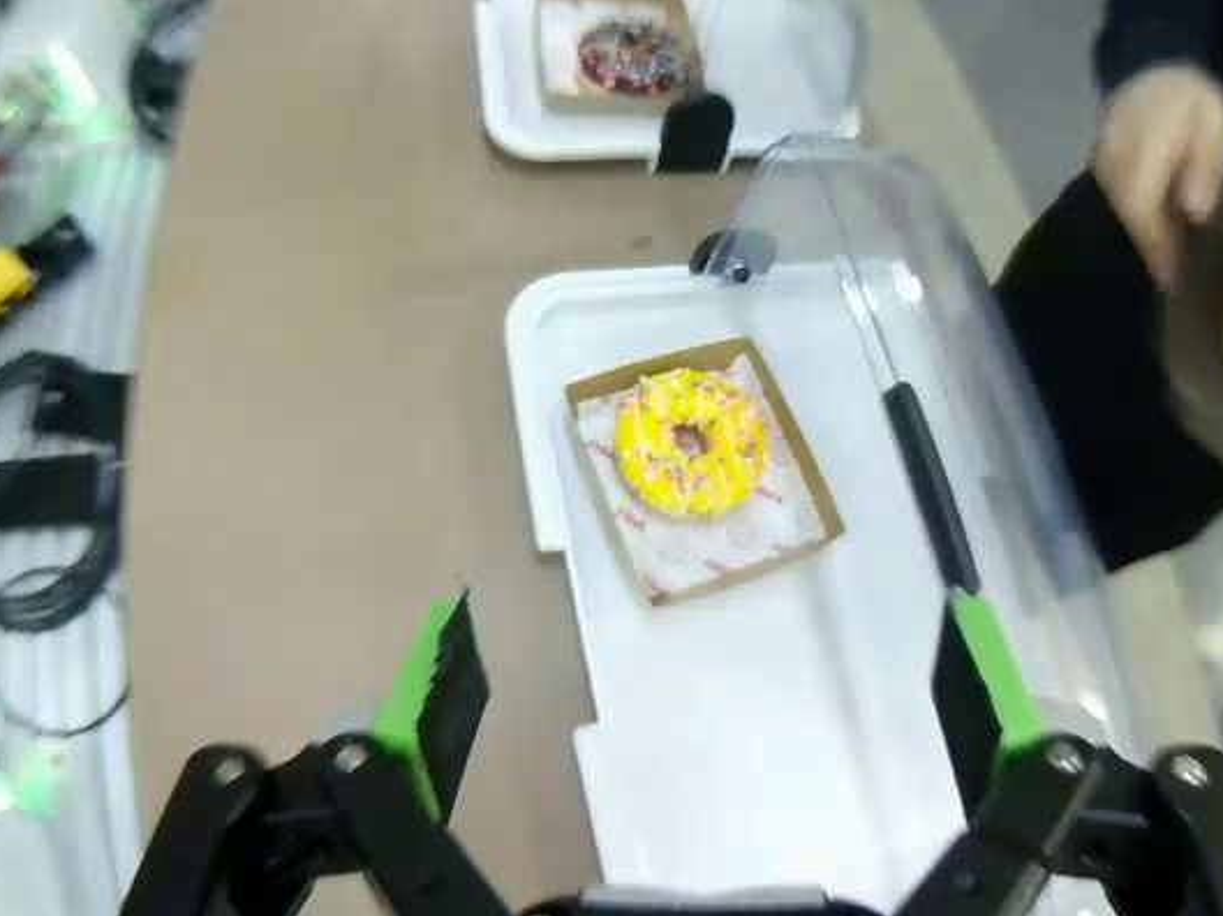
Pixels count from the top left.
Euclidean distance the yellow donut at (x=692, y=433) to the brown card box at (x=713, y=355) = 5.7 cm.
